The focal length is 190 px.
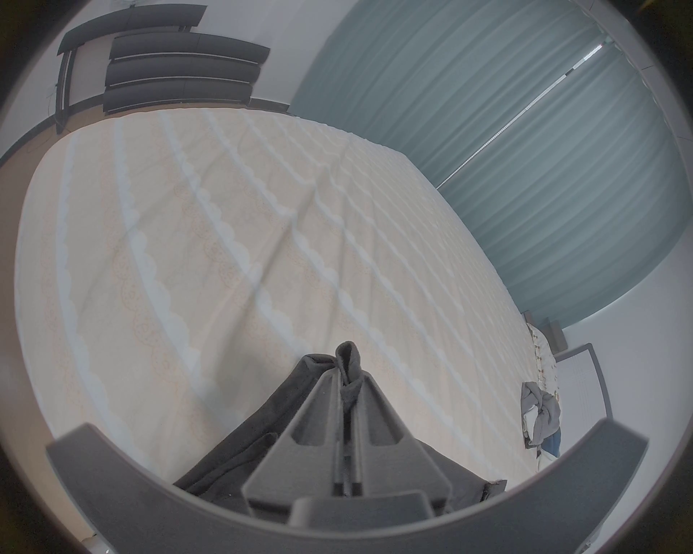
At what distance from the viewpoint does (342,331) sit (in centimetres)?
18.3

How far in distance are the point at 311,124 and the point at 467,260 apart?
0.67m

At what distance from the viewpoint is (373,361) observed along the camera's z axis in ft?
0.61

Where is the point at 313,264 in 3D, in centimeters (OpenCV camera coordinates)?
(-3.5, -1.3, 20.1)

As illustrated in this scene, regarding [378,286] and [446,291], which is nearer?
[378,286]

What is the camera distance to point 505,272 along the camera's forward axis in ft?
4.03

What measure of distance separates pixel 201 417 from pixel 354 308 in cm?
16.9

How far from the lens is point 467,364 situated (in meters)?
0.29

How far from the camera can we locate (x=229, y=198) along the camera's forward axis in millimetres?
179

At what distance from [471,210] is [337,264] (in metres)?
1.45

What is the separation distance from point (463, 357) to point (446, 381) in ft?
0.29

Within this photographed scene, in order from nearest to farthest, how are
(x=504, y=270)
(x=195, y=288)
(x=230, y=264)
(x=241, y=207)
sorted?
1. (x=195, y=288)
2. (x=230, y=264)
3. (x=241, y=207)
4. (x=504, y=270)

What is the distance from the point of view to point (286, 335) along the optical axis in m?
0.15

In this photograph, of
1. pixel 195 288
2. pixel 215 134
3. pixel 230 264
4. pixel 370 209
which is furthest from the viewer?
pixel 370 209

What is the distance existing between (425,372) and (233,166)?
37.3 cm

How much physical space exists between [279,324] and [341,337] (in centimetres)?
6.3

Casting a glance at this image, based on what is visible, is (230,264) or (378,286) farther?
(378,286)

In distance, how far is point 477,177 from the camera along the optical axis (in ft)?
3.54

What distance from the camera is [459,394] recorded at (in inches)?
9.37

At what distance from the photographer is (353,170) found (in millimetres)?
400

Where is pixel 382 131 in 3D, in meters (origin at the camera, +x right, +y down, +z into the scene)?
(0.308, -1.227, 1.312)

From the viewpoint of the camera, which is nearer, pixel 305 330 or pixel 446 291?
pixel 305 330

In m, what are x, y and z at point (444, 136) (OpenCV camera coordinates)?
(0.729, -1.040, 1.076)
